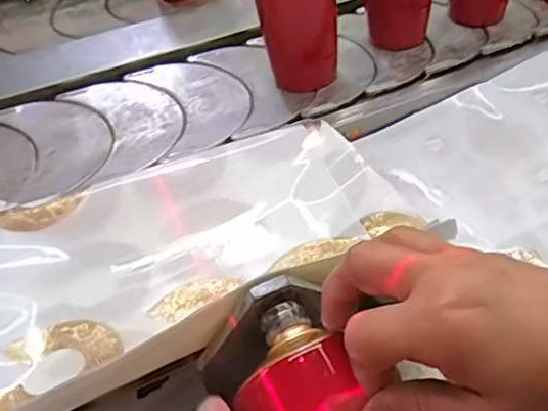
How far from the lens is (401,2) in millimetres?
649

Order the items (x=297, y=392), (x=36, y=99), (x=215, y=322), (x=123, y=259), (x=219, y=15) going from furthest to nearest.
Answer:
(x=219, y=15), (x=36, y=99), (x=123, y=259), (x=215, y=322), (x=297, y=392)

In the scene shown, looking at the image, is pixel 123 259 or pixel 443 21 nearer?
pixel 123 259

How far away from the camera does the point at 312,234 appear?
44.0 centimetres

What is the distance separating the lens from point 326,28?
60.0 cm

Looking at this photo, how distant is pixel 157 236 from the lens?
47.5cm

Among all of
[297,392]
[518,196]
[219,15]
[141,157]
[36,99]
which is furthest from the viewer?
[219,15]

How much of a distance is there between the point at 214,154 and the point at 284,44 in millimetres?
163

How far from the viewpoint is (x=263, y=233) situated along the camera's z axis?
1.492ft

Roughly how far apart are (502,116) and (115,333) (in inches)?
16.69

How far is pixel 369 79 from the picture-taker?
2.096 feet

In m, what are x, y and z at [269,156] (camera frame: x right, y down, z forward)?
(-0.003, -0.042, 0.507)

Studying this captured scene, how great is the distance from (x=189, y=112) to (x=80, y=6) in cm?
32.0

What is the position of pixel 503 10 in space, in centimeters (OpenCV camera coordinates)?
(28.7, -24.4, 70.0)

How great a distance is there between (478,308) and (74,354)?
0.289 metres

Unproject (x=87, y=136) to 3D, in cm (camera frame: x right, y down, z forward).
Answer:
(-19.2, -7.2, 62.7)

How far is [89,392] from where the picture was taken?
1.064 feet

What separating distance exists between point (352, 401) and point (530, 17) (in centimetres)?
62.1

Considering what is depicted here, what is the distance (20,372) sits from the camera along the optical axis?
39.9cm

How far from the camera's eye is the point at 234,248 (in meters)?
0.450

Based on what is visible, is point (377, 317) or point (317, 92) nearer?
point (377, 317)

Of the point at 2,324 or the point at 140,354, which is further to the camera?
the point at 2,324

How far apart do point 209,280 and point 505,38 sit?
1.526 feet
